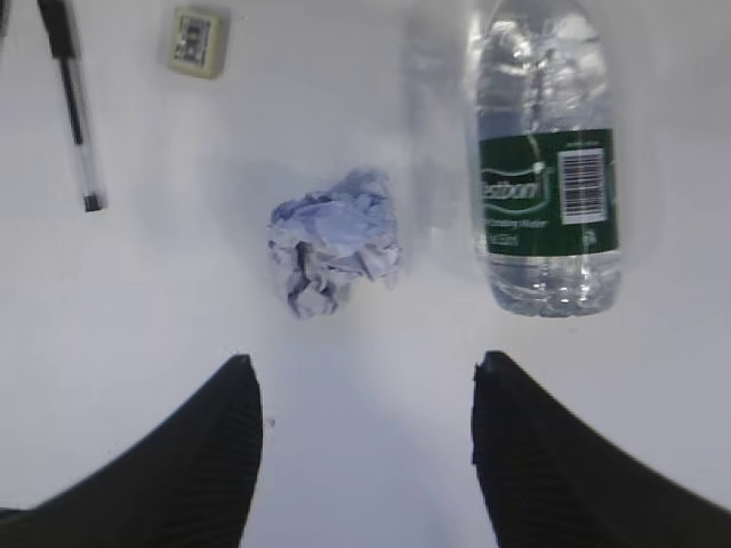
1. In this photo, does pixel (315, 147) lie less than 30 in from the point the shot was taken from? Yes or no?
Yes.
2. Compute the depth of the crumpled paper ball at (334, 240) in camera coordinates. (in inches) Digits only.
9.3
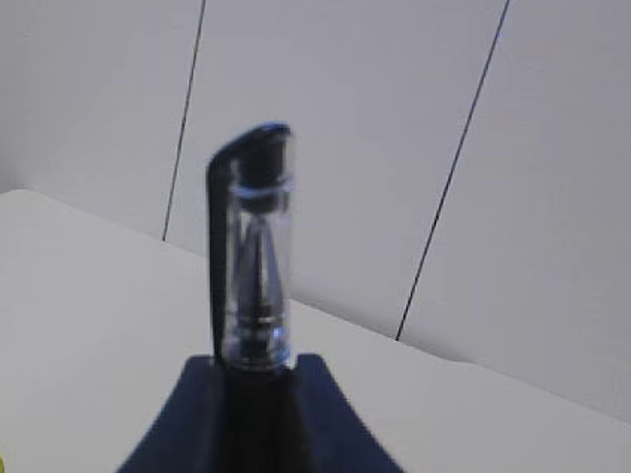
3. In this photo, does the dark clip at (255, 252) lie less than 2 in from the point the shot was taken from? Yes or no?
No.
4. Compute the depth of pixel (91, 142) in camera coordinates. (in inches) Digits only.
46.9
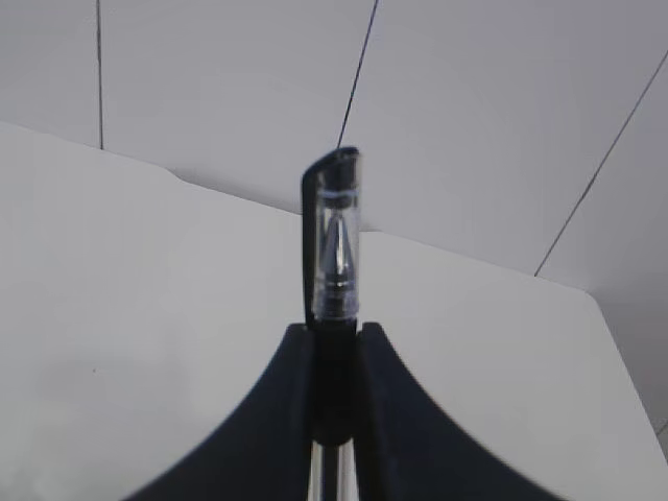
5. In this photo, does pixel (338, 286) lie less than 3 in from the point the shot was taken from? Yes or no?
No.
6. Compute the depth of pixel (573, 251) in camera coordinates. (in inches) Digits only.
33.4
